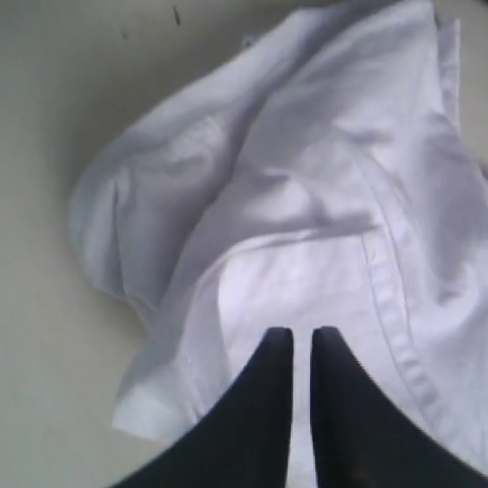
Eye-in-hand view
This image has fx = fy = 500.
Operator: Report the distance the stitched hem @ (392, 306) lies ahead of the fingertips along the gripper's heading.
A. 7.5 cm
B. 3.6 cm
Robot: A. 7.5 cm
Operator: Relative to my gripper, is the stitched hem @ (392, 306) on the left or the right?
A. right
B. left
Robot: A. right
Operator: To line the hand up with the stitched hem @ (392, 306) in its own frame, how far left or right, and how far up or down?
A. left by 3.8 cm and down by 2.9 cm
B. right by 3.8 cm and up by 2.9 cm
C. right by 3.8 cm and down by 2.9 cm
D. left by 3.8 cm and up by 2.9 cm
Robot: C. right by 3.8 cm and down by 2.9 cm
